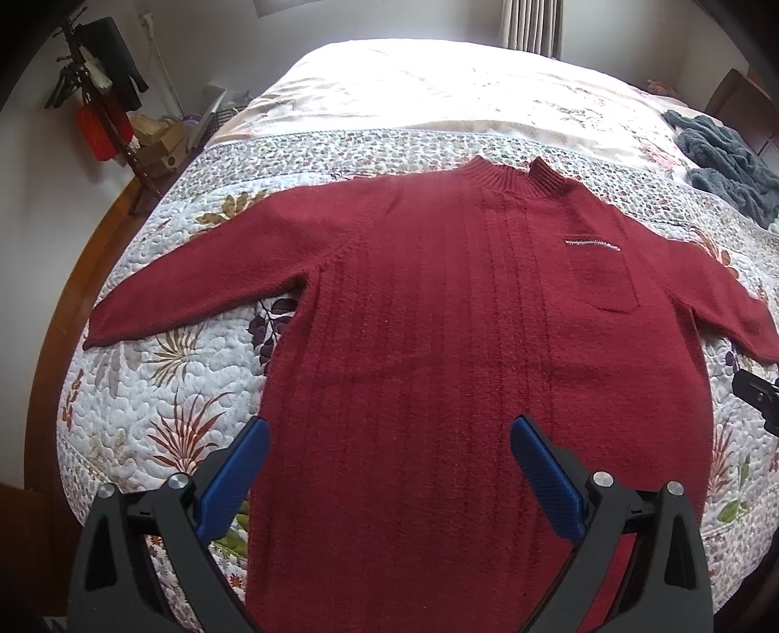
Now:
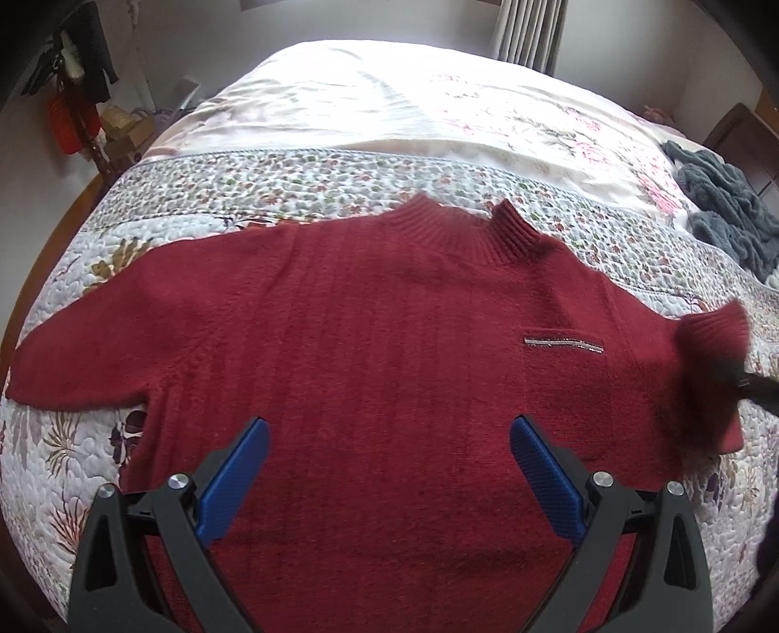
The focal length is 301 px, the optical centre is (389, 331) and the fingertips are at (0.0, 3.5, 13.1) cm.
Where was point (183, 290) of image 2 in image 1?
[318, 214]
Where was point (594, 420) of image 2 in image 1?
[622, 290]
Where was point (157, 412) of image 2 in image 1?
[312, 290]
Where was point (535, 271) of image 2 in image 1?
[564, 201]
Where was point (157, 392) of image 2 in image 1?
[313, 274]
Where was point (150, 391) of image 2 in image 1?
[305, 274]
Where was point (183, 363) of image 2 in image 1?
[331, 256]
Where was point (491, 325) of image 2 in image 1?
[541, 232]
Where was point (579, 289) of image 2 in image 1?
[597, 213]
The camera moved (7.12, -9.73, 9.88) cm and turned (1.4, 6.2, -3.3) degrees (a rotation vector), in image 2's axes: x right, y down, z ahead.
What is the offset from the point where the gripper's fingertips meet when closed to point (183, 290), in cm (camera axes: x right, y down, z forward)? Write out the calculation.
Same point in image 1: (318, 214)
Lens distortion: too large to triangulate
Depth ≈ 21.8 cm
Right of the camera ≈ -18.2 cm
Down from the camera ≈ -3.6 cm
Offset = (right, down, depth) - fingertips = (-18.2, -3.6, 21.8) - (0.0, 3.5, 13.1) = (-18.2, -7.1, 8.7) cm
Is that point where the fingertips would close? no
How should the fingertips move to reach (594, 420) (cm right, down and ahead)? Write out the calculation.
Same point in image 1: (622, 290)
Lens distortion: too large to triangulate
Depth ≈ 19.2 cm
Right of the camera ≈ 16.4 cm
Down from the camera ≈ 7.1 cm
Offset = (right, down, depth) - fingertips = (16.4, 7.1, 19.2) - (0.0, 3.5, 13.1) = (16.4, 3.6, 6.1) cm
Is that point where the fingertips would close? no
